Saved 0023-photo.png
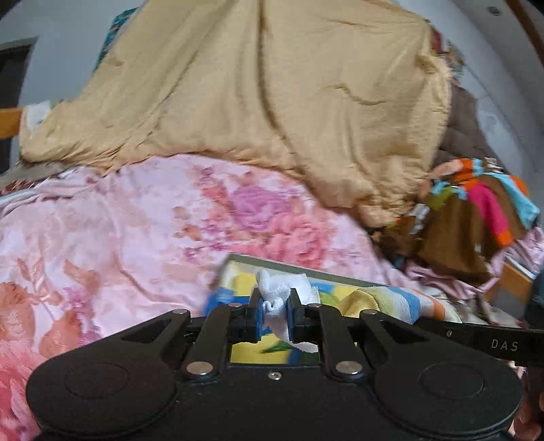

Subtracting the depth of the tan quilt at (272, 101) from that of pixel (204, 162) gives -14.2 centimetres.
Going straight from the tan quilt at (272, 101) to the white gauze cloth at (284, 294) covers 69.1 centimetres.
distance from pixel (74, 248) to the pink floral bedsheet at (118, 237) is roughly 11.3 centimetres
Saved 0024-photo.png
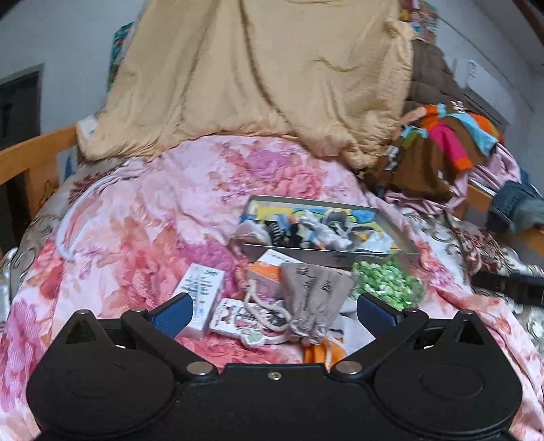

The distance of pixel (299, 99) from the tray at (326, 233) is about 65.6 centimetres.
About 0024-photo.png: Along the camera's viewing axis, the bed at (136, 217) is 37.5 centimetres out.
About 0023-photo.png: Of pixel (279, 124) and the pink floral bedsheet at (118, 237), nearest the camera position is the pink floral bedsheet at (118, 237).
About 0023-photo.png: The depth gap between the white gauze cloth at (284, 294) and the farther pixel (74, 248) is 7.0 centimetres.
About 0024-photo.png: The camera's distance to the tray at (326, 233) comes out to 45.0 centimetres.
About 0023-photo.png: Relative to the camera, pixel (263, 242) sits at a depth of 49.3 centimetres.
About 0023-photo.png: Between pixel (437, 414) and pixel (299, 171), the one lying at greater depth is pixel (299, 171).
